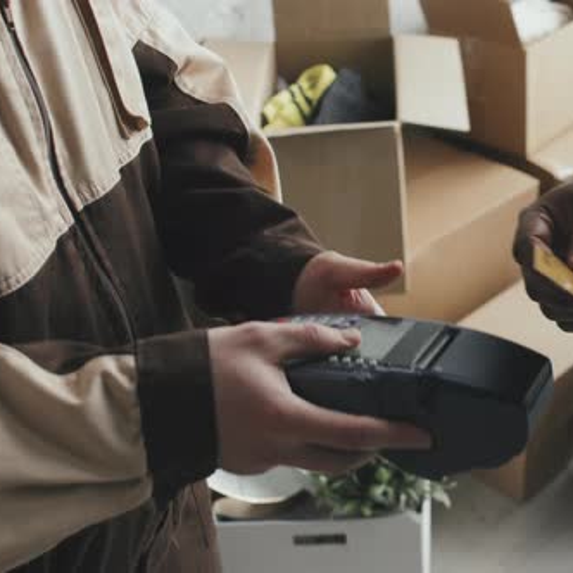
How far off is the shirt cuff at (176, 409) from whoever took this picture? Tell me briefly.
Around 111.7 centimeters.
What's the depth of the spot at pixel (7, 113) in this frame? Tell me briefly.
Maybe 115.0 centimeters.
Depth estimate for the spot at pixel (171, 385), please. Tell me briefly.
111.8 centimeters.
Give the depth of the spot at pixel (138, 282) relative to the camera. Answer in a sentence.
I'd say 126.7 centimeters.
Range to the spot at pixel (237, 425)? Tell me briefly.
Around 113.1 centimeters.
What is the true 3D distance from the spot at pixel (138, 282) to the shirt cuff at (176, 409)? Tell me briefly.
approx 19.1 centimeters
